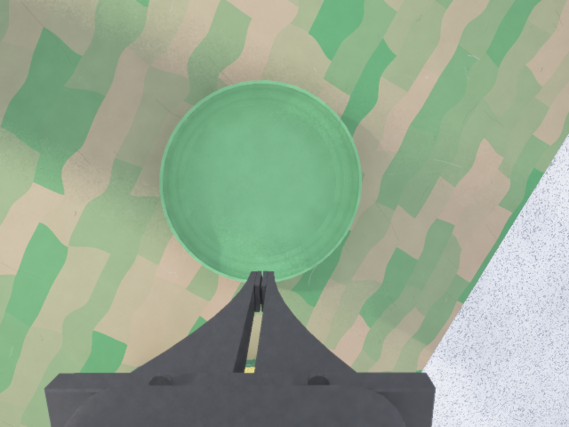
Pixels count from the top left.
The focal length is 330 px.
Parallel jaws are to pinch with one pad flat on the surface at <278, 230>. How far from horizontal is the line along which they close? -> Approximately 90 degrees.
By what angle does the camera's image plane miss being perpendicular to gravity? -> Approximately 16 degrees.
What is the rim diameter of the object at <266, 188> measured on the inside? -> Approximately 0.10 m.
